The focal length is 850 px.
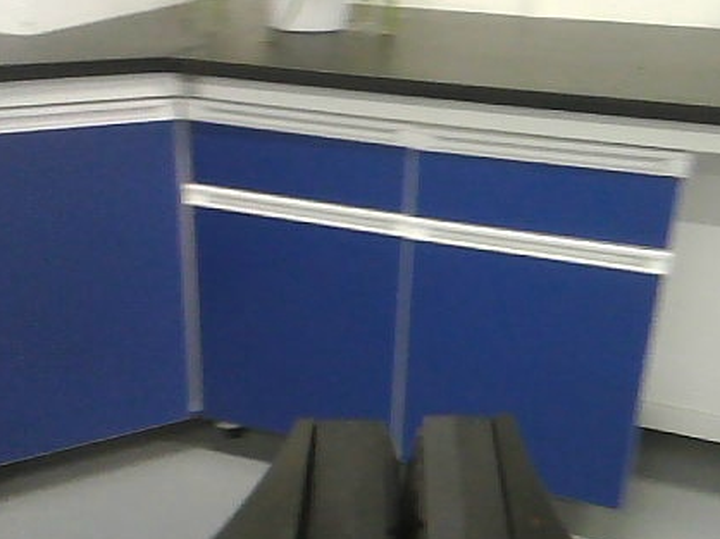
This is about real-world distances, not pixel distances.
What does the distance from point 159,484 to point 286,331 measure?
0.373 metres

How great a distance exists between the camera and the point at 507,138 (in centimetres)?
123.2

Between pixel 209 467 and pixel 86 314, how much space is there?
0.379m

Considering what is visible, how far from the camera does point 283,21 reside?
5.156 feet

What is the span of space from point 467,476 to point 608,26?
176.2 centimetres

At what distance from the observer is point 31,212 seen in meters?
1.360

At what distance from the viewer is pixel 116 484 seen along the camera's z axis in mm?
1572

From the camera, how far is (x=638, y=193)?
119.7cm

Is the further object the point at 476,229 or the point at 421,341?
the point at 421,341

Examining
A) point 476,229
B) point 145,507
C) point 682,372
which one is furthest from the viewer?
point 682,372

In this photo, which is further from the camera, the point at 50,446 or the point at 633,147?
the point at 50,446

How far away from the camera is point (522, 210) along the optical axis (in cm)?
126.7

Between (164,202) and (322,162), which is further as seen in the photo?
(164,202)

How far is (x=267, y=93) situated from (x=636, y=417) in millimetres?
764

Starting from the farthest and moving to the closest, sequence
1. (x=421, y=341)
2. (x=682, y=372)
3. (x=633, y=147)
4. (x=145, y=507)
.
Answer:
(x=682, y=372), (x=145, y=507), (x=421, y=341), (x=633, y=147)

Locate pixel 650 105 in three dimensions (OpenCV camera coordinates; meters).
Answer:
(0.386, -0.218, 1.122)

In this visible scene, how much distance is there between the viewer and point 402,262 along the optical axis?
1.370m

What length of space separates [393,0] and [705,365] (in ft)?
3.161

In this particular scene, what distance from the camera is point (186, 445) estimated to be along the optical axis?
1.685 m

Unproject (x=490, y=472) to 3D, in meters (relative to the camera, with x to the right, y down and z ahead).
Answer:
(0.015, 0.024, 0.101)

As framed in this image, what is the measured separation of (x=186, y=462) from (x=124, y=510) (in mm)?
157

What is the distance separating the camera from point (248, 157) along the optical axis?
1.401 metres

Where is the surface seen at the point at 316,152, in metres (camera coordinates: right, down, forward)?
(-0.070, -0.185, 1.353)
